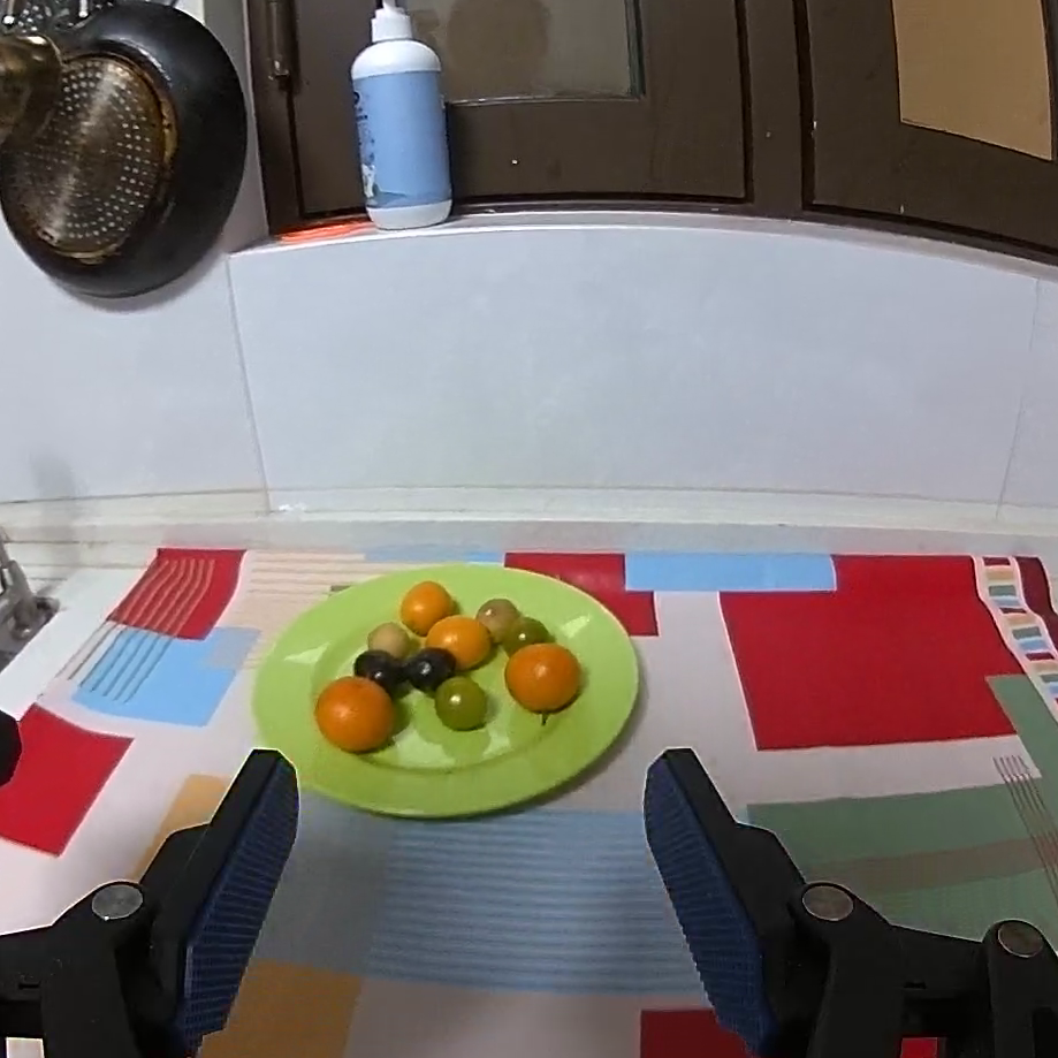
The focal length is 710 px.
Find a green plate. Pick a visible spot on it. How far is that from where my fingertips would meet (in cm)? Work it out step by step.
Where the fingertips would meet: pixel (476, 766), depth ≈ 12.9 cm
Green plate: pixel (432, 768), depth ≈ 34.6 cm
Forward = object depth - fingertip depth = 34.6 - 12.9 = 21.7 cm
Right of the fingertips ≈ -2.0 cm
Down from the fingertips ≈ 6.2 cm
Distance = √(forward² + right² + down²) = √(21.7² + (-2.0)² + 6.2²) = 22.7 cm
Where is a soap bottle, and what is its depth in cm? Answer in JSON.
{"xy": [400, 73], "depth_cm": 36.5}
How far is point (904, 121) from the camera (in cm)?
37.2
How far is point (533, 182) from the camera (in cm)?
44.9
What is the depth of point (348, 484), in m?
0.519
